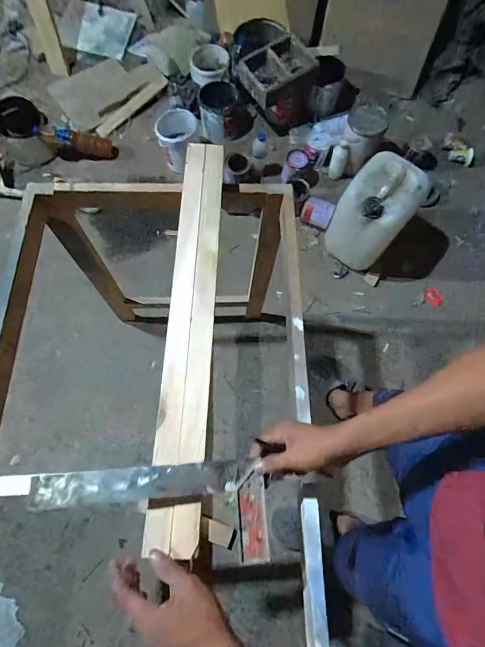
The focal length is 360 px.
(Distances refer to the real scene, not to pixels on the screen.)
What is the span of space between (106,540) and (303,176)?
5.524ft

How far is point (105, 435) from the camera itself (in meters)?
1.32

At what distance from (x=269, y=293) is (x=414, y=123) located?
1.18 m

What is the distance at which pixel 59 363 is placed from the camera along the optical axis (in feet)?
4.74

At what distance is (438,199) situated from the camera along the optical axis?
5.344 feet

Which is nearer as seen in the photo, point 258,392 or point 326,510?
point 326,510

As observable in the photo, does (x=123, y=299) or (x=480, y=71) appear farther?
(x=480, y=71)

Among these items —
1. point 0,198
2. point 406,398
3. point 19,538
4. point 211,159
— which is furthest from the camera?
point 0,198

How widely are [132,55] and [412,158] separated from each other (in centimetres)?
175.8

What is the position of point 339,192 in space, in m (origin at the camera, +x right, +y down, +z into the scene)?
(0.470, -0.638, 1.728)

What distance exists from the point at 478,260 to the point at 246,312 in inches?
42.86

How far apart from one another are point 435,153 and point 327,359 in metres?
1.19

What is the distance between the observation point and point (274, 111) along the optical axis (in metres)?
1.79

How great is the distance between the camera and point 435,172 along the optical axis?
170.8cm

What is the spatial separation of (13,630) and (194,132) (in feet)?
6.53

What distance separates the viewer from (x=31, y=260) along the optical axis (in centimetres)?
74.7

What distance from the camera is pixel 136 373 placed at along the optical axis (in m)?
1.39

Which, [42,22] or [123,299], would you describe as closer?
[123,299]

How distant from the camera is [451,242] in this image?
1614 millimetres

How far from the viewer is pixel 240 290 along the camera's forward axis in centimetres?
167.0

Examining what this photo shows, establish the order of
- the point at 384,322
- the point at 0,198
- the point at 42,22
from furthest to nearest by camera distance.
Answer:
the point at 42,22
the point at 0,198
the point at 384,322

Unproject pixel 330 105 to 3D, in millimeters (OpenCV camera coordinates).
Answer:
(452, -1121, 1824)

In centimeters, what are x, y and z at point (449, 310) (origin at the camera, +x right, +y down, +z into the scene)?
(89.0, -5.5, 152.5)
